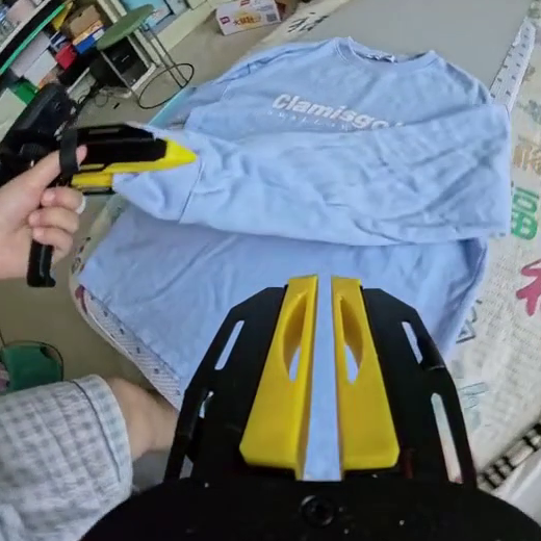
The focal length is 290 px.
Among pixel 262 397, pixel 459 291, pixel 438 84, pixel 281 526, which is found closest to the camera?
pixel 281 526

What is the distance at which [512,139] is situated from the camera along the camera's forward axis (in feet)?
1.276

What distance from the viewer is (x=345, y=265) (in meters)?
0.408

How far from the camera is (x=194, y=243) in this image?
19.60 inches

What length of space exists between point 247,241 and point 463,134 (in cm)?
42.3

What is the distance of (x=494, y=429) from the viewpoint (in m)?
0.284

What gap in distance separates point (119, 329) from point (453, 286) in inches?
22.53

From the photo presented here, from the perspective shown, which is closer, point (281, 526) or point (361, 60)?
point (281, 526)

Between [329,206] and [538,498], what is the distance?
0.546 meters

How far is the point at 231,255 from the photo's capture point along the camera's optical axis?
18.48 inches

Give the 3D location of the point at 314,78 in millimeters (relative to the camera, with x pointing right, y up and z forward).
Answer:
(80, 418, 556)

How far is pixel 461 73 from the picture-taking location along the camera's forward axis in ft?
1.456

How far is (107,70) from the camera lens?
1.789 meters

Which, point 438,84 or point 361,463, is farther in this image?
point 438,84

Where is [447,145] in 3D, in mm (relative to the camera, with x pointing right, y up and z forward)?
(293, 222, 413)

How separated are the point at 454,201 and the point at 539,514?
497 mm

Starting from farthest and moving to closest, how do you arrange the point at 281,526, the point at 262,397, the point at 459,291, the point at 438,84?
1. the point at 438,84
2. the point at 459,291
3. the point at 262,397
4. the point at 281,526

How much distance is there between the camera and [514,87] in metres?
0.415

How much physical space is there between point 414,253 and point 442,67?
0.453 m

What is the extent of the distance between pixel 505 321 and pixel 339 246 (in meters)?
0.271

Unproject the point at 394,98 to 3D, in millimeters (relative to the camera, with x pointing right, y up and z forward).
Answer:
(226, 340, 477)

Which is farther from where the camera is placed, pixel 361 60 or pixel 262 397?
pixel 361 60

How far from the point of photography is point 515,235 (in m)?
0.345
